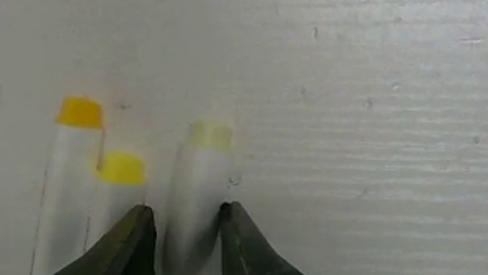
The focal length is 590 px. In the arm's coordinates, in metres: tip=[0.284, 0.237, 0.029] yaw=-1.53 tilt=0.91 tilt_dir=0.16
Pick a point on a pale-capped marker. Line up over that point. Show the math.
Pale-capped marker: at (188, 218)
Where the gripper would land: (188, 216)
Gap right in the picture ≈ 0.000 m
Gap up in the picture ≈ -0.001 m
Picture right, in the arm's axes = (cos(yaw), sin(yaw)) = (cos(-1.53), sin(-1.53)) = (0.041, -0.999)
Picture up, in the arm's axes = (-sin(yaw), cos(yaw)) = (0.999, 0.041)
Move = gap right × picture right + gap up × picture up = 0.000 × (0.041, -0.999) + (-0.001) × (0.999, 0.041) = (-0.001, 0.000) m
New position = tip + move = (0.284, 0.237) + (-0.001, 0.000) = (0.283, 0.237) m
Length of the move = √((-0.001)² + 0.000²) = 0.001 m
Lined up before the move (within 0.02 m)? 0.001 < 0.02, so yes
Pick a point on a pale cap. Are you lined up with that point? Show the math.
Pale cap: at (211, 135)
Where the gripper would land: (188, 216)
Gap right in the picture ≈ 0.006 m
Gap up in the picture ≈ 0.020 m
Picture right, in the arm's axes = (cos(yaw), sin(yaw)) = (cos(-1.53), sin(-1.53)) = (0.041, -0.999)
Picture up, in the arm's axes = (-sin(yaw), cos(yaw)) = (0.999, 0.041)
Move = gap right × picture right + gap up × picture up = 0.006 × (0.041, -0.999) + 0.020 × (0.999, 0.041) = (0.020, -0.005) m
New position = tip + move = (0.284, 0.237) + (0.020, -0.005) = (0.304, 0.232) m
Length of the move = √(0.020² + (-0.005)²) = 0.021 m
Lined up (within 0.02 m)? 0.021 ≥ 0.02, so no
